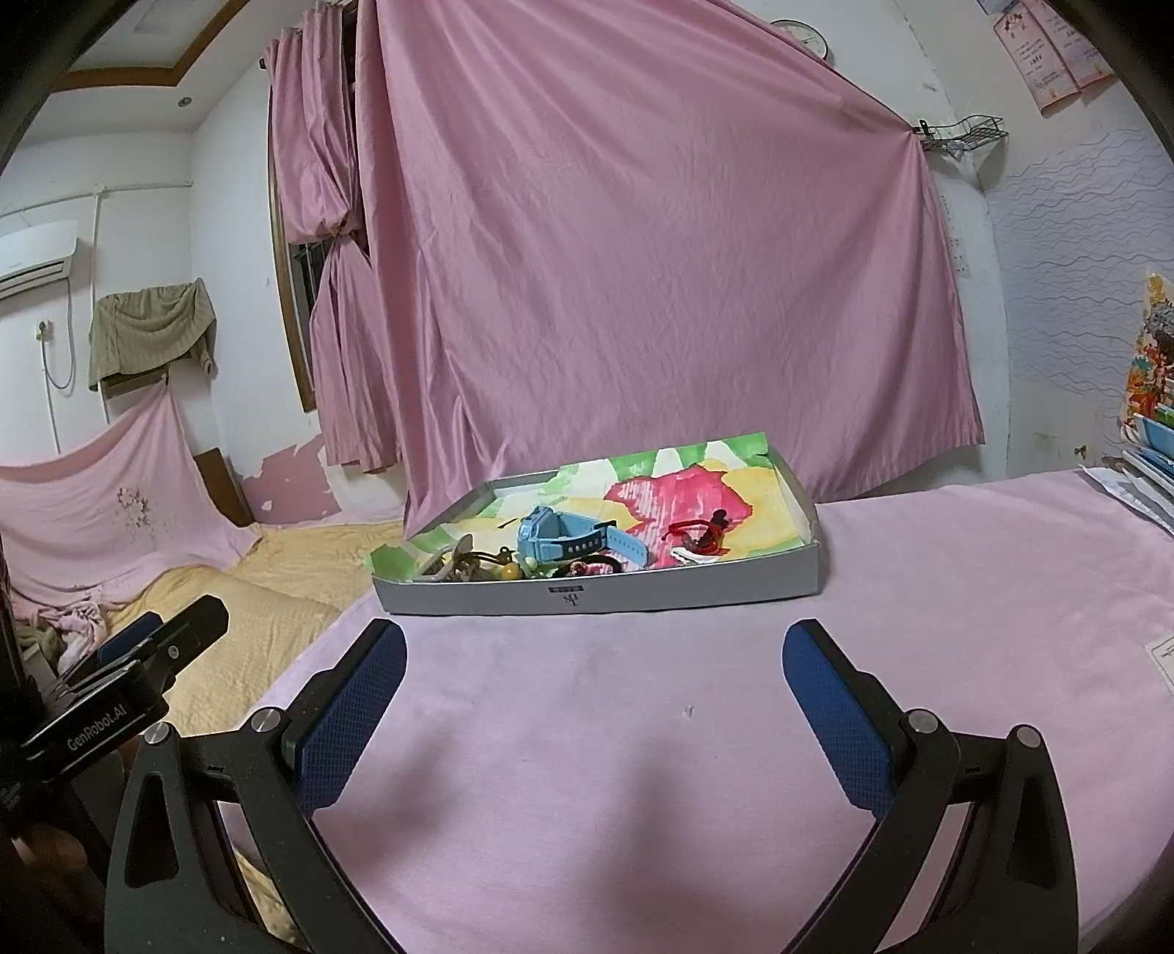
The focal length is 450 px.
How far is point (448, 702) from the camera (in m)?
0.240
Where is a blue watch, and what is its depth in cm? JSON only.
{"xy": [548, 534], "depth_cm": 37.8}
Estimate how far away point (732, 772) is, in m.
0.162
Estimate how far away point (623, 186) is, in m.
0.947
